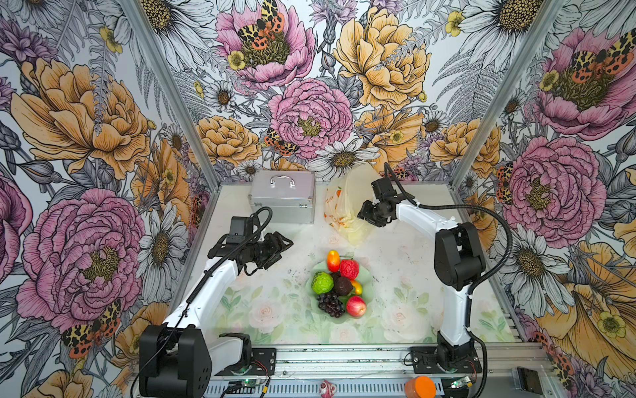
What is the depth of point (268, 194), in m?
1.00
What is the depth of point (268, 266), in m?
0.78
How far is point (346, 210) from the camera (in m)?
1.03
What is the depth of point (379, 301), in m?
0.87
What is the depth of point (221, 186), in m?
1.26
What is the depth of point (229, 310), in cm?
85.5
